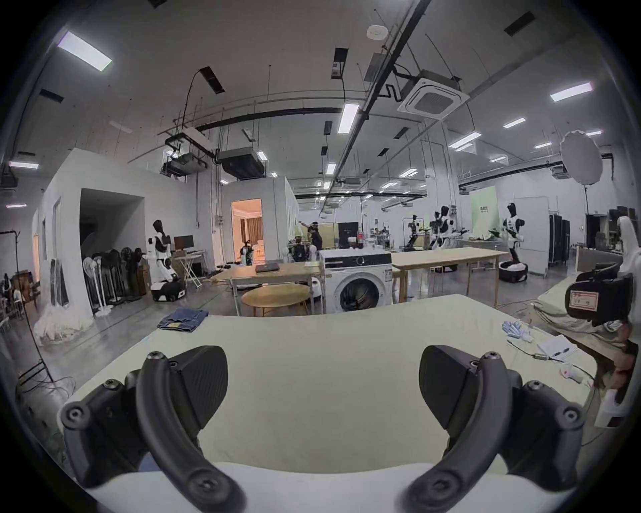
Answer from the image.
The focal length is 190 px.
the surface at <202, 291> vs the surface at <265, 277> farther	the surface at <202, 291>
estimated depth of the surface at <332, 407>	0.42 meters
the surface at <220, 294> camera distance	3.43 meters
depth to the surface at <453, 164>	5.30 meters
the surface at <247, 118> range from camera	3.14 meters
